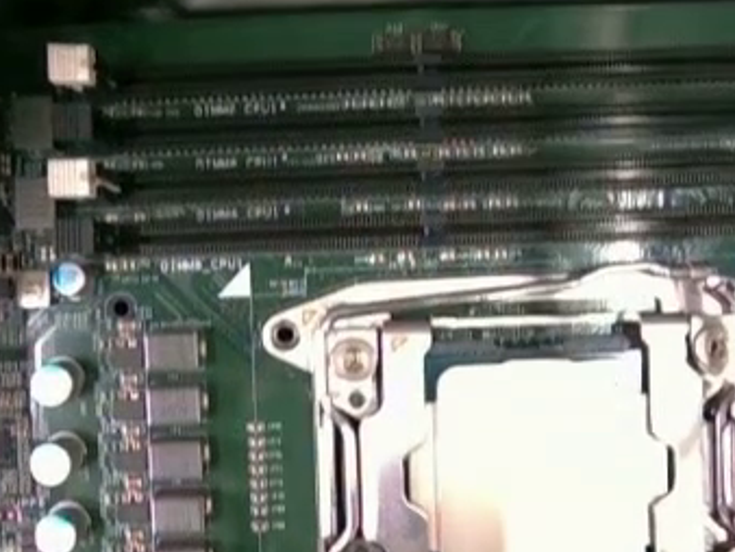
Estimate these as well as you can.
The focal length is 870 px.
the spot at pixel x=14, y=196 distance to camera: 16 cm
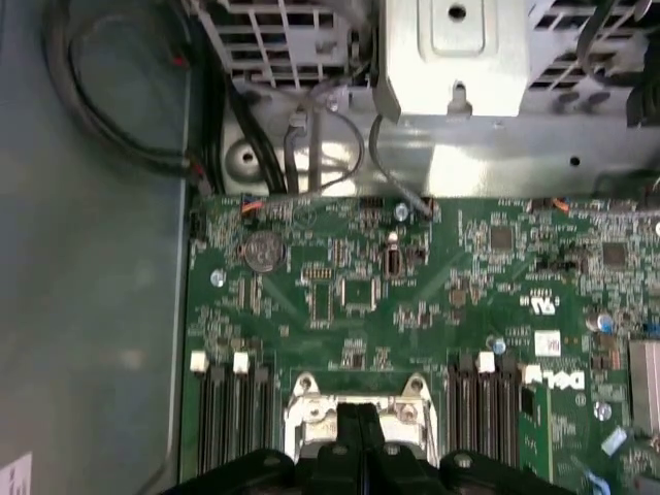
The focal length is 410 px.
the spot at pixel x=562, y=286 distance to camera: 21 cm
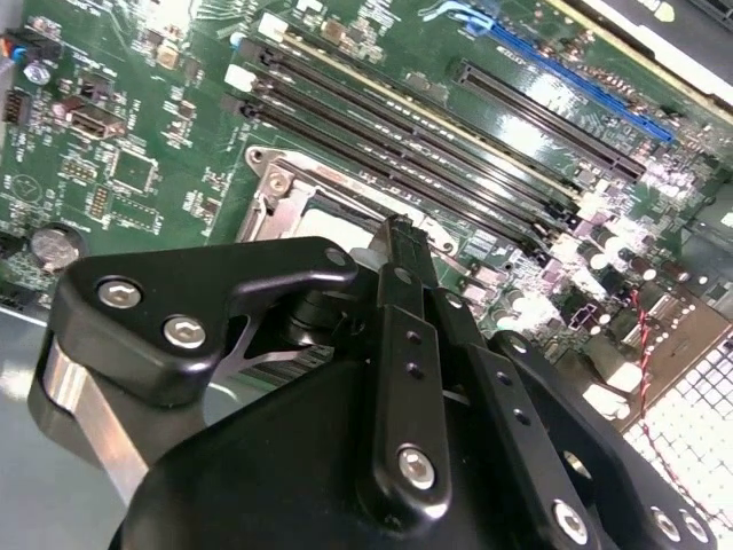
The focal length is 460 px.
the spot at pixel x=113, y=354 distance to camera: 7 cm
